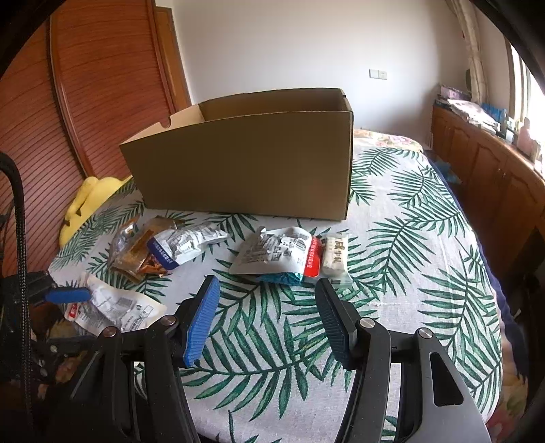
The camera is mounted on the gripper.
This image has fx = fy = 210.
Find the distance between the spot at (257, 144) and the camera.
1. 27 cm
2. 19 cm
3. 13 cm
4. 39 cm
Answer: 2
From the camera, how far is the spot at (225, 286)?
1. 19 cm
2. 10 cm
Answer: 1
Next, the distance between the spot at (257, 144) and the spot at (247, 369).
1. 39 cm
2. 19 cm
3. 9 cm
Answer: 2
Compare the depth of the spot at (261, 352) and the spot at (245, 253). Which is farther?
1. the spot at (245, 253)
2. the spot at (261, 352)
Answer: 1
